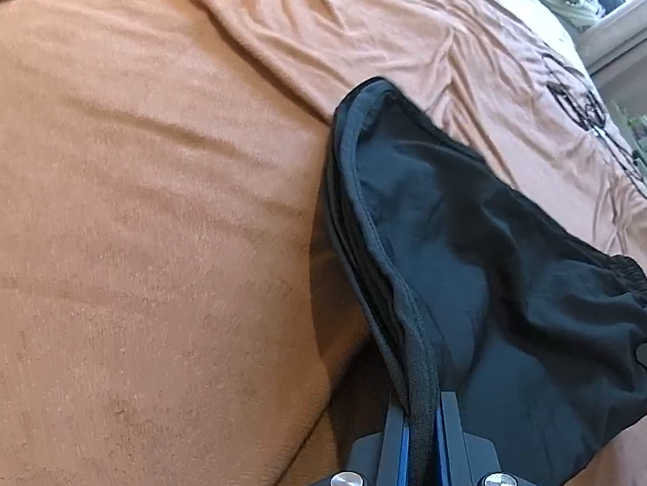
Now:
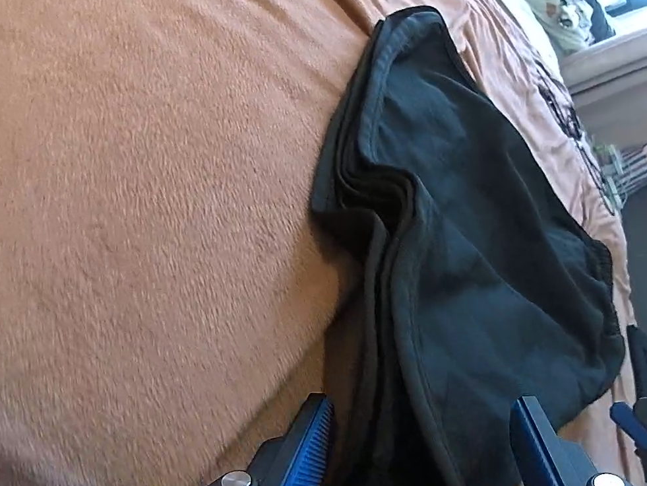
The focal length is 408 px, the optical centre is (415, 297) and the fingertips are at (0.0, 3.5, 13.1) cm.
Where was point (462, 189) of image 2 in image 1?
[442, 257]
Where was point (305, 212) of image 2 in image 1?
[277, 350]
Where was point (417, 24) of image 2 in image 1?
[369, 98]
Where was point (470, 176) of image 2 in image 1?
[450, 241]
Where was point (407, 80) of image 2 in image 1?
[376, 158]
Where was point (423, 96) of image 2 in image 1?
[394, 168]
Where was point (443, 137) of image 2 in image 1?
[416, 209]
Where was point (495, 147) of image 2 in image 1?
[472, 201]
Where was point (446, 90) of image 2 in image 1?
[416, 154]
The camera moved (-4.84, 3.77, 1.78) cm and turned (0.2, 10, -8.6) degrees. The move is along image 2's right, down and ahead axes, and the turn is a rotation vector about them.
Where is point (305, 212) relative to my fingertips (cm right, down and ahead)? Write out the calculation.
Match in image 1: (277, 350)
Lens distortion: small
With the camera's turn undone = (277, 350) rotated by (-0.2, -10, 8.6) degrees = (185, 327)
Shift in x = 185 - 305 = -120 px
Pixels from centre = 185 - 415 = -230 px
Depth = (focal length · move right - pixels from centre · move ahead) / shift = (408 · (-4.84) - (-230) · 1.78) / (-120) = (-1974.72 - (-409.4)) / (-120) = -1565.32 / (-120) = 13.0 cm
Right of the camera ≈ -3.7 cm
Down from the camera ≈ -2.8 cm
From the fingertips = (right, down, depth) - fingertips = (-3.7, -2.8, 13.0) - (0.0, 3.5, 13.1) = (-3.7, -6.3, -0.1) cm
Is that point where the fingertips would close? no
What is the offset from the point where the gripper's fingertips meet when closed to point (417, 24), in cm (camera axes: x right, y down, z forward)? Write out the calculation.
Match in image 1: (369, 98)
Lens distortion: significant, but it mostly cancels in the depth
With the camera's turn undone = (369, 98) rotated by (-0.2, -10, 8.6) degrees = (327, 84)
Shift in x = 327 - 417 = -90 px
Pixels from centre = 327 - 415 = -88 px
Depth = (focal length · move right - pixels from centre · move ahead) / shift = (408 · (-4.84) - (-88) · 1.78) / (-90) = (-1974.72 - (-156.64)) / (-90) = -1818.08 / (-90) = 20.2 cm
Right of the camera ≈ 0.1 cm
Down from the camera ≈ -16.1 cm
From the fingertips = (right, down, depth) - fingertips = (0.1, -16.1, 20.2) - (0.0, 3.5, 13.1) = (0.1, -19.6, 7.1) cm
Is that point where the fingertips would close? no
